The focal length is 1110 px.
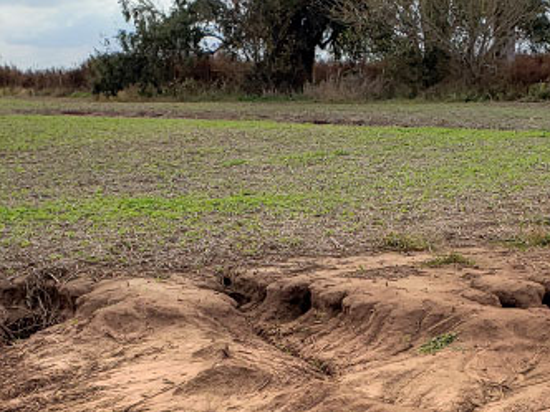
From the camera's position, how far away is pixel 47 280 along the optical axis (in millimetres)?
6070

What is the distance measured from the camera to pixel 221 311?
5576 millimetres

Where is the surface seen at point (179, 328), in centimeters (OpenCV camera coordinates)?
(-45, 57, 519)

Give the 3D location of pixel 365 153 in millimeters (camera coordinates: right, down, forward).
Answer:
(1038, -617, 13087)

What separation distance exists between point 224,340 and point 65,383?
783 mm

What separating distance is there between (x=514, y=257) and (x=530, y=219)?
134 centimetres

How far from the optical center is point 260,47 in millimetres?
33196

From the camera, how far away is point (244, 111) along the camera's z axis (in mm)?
25684

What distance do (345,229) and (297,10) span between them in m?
26.2

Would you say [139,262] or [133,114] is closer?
[139,262]

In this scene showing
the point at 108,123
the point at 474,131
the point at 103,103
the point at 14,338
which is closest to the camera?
the point at 14,338

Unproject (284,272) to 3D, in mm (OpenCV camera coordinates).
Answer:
(47, 368, 6202)

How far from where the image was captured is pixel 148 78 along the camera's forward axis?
113 ft

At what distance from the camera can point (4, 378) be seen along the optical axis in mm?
4894

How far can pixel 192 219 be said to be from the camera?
312 inches

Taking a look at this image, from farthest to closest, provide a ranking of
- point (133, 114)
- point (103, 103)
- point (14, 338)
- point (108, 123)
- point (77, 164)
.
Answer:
point (103, 103), point (133, 114), point (108, 123), point (77, 164), point (14, 338)

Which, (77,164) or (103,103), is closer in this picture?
(77,164)

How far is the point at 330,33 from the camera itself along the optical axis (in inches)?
1368

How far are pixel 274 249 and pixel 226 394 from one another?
2448mm

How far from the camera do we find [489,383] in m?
4.61

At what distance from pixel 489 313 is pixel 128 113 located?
21.3 meters

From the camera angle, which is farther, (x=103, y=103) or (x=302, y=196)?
(x=103, y=103)

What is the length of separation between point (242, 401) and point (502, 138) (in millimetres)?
11038
